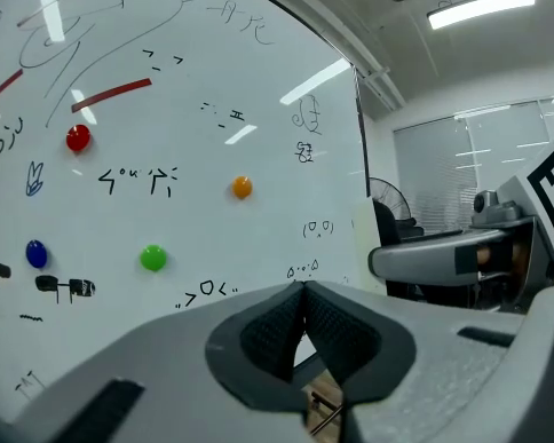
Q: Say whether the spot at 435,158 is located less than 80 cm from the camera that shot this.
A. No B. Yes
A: A.
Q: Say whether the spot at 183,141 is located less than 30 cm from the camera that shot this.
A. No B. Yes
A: B.
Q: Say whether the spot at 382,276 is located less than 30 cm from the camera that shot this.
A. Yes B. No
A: A.
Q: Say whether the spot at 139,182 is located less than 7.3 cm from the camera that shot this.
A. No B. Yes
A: A.
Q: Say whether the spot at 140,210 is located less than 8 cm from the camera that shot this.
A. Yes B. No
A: B.
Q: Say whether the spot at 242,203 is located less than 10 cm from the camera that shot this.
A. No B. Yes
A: A.
